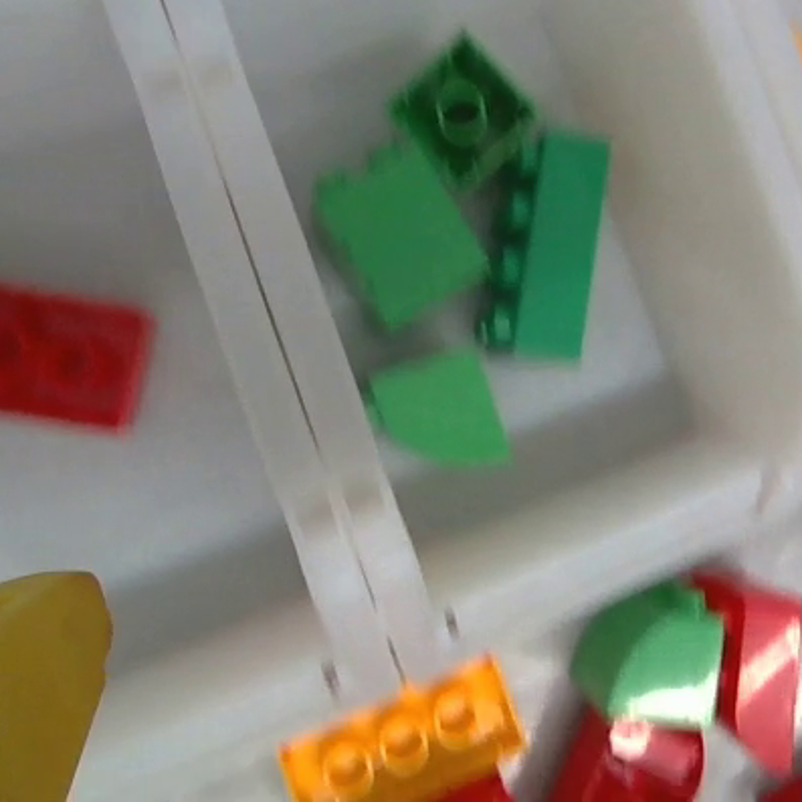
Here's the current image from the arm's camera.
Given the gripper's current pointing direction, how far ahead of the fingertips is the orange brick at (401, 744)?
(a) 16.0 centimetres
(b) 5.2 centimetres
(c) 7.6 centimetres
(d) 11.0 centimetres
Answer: c
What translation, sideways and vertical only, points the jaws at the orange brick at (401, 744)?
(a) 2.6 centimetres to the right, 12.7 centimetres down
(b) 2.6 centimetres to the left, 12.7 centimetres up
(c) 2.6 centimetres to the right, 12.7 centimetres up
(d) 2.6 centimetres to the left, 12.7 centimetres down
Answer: d
